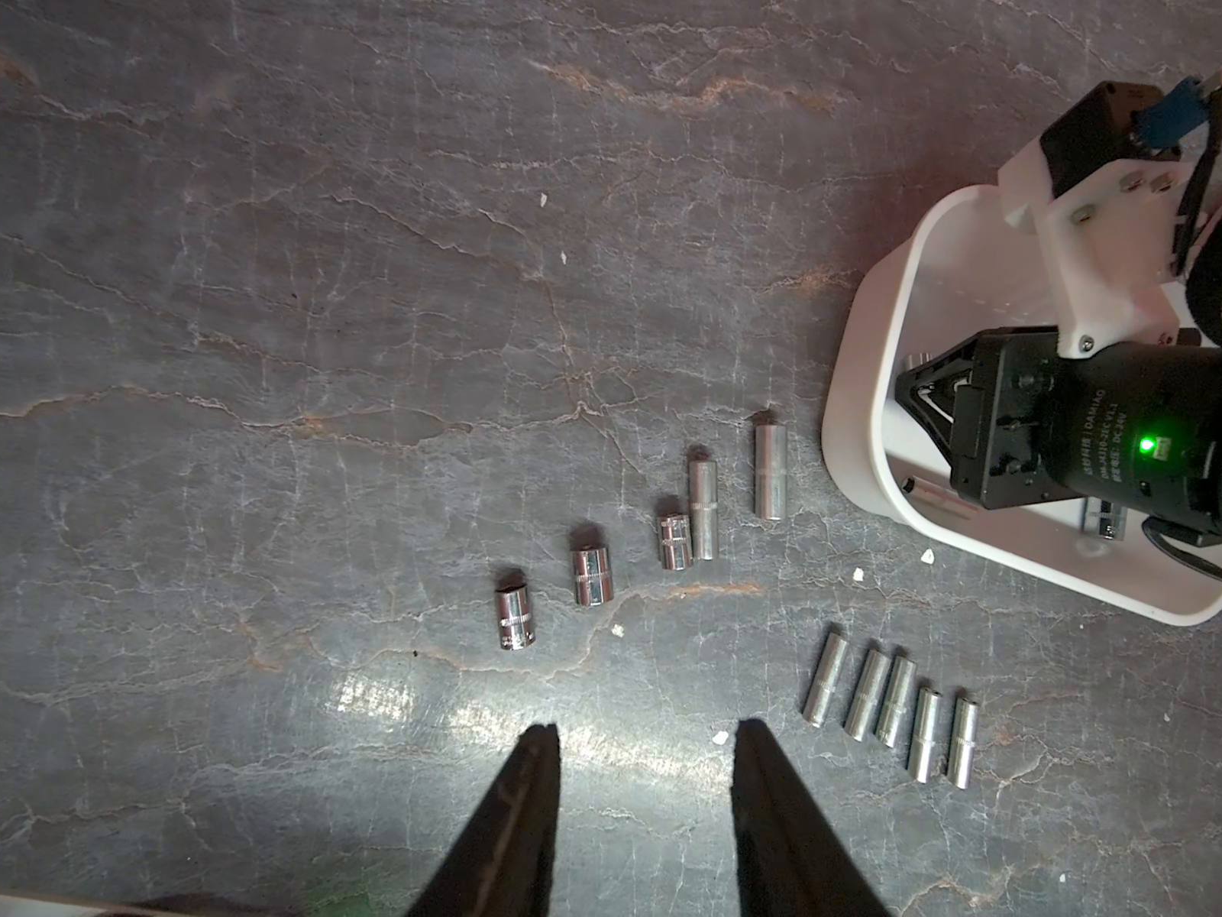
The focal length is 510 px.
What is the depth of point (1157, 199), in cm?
18.5
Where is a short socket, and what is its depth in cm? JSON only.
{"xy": [591, 558], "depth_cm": 24.8}
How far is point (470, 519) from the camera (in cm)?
25.1
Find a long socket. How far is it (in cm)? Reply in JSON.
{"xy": [815, 711], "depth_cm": 28.1}
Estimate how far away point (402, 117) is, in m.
0.250
